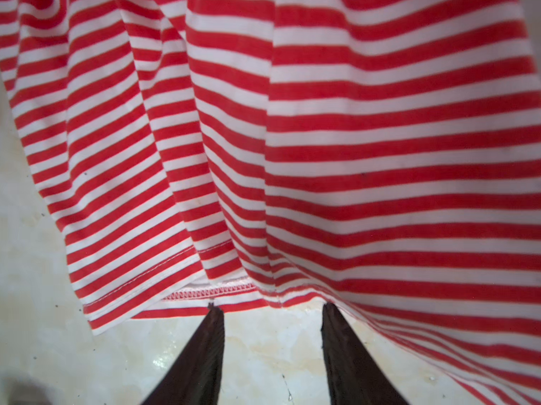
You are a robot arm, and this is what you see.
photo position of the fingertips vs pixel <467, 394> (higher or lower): higher
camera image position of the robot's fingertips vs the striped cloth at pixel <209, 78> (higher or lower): lower
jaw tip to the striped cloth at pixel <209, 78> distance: 94 mm
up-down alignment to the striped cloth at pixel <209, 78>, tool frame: 79 mm up
